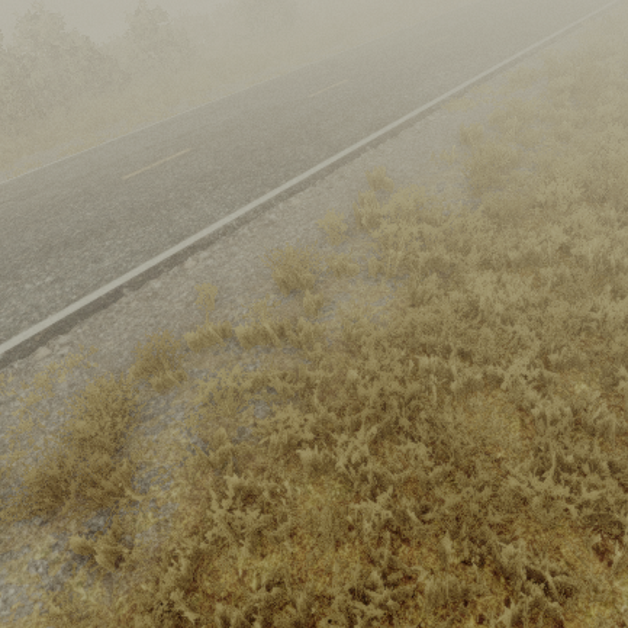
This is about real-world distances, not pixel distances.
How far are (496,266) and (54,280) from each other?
6.68 metres

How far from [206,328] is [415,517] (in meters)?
3.29

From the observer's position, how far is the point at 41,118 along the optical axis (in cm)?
1583

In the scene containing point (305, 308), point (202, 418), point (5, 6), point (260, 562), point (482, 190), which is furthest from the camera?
point (5, 6)

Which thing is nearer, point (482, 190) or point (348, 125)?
point (482, 190)

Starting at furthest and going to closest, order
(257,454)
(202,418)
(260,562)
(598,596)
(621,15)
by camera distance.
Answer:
(621,15), (202,418), (257,454), (260,562), (598,596)

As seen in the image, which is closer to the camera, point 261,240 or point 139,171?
point 261,240

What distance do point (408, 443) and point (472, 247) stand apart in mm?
3210

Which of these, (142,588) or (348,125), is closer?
(142,588)

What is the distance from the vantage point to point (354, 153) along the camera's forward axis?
9659mm

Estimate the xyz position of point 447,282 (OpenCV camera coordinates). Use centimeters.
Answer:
(186, -46, 628)

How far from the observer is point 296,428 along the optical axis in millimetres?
4487

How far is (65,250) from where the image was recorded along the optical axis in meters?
8.19

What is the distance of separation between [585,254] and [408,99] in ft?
25.2

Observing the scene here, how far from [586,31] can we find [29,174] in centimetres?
1755

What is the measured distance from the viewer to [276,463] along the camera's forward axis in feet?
15.5

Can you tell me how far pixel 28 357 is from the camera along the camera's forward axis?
6483 millimetres

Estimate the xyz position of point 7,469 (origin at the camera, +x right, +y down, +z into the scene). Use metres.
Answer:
(-3.07, 1.54, 5.08)

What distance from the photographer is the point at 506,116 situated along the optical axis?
31.9 ft

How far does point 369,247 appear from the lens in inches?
277

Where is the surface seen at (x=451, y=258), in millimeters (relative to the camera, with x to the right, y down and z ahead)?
(1954, -790, 6373)

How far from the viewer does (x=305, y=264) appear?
6246 millimetres

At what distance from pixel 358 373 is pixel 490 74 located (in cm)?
1120
